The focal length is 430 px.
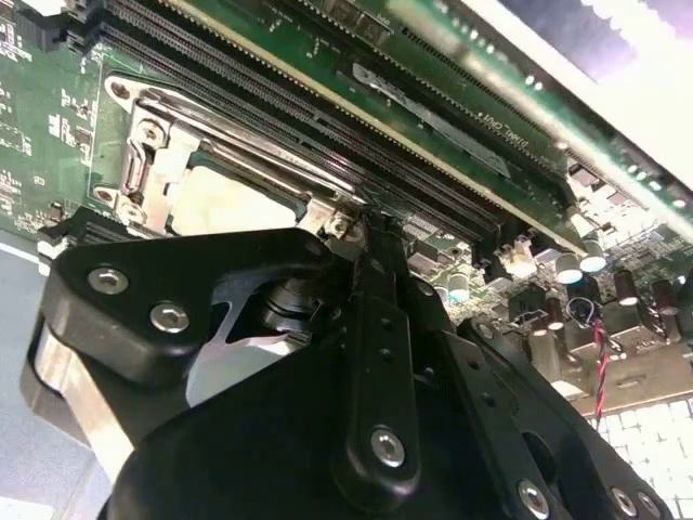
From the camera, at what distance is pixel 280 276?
0.334ft

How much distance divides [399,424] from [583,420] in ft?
0.174

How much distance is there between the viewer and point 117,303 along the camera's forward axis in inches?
2.71

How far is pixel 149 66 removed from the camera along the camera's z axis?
12.0 cm

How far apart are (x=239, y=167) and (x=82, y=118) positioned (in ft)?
0.180

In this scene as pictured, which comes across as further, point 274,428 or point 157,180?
point 157,180

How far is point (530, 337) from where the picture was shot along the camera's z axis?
0.198m

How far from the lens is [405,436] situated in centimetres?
6.6

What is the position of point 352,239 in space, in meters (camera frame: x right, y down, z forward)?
(0.003, -0.006, 0.152)

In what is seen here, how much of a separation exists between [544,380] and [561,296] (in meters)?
0.081

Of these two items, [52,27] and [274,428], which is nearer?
[274,428]

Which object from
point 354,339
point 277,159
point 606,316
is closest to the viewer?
point 354,339

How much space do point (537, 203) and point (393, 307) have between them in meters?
0.047

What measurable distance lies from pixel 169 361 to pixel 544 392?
8.4 cm

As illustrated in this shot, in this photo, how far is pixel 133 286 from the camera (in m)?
0.073

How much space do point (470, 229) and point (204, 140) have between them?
0.303ft

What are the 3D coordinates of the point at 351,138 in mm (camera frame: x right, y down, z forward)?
(2, -35, 126)

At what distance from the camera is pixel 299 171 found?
5.60 inches

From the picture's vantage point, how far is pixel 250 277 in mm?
94

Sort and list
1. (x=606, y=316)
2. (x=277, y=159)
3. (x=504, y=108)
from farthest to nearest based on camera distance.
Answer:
(x=606, y=316), (x=277, y=159), (x=504, y=108)

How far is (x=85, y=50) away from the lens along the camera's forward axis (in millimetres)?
107

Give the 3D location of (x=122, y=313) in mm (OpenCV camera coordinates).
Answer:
(-35, 9, 68)

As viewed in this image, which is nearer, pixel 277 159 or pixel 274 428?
pixel 274 428
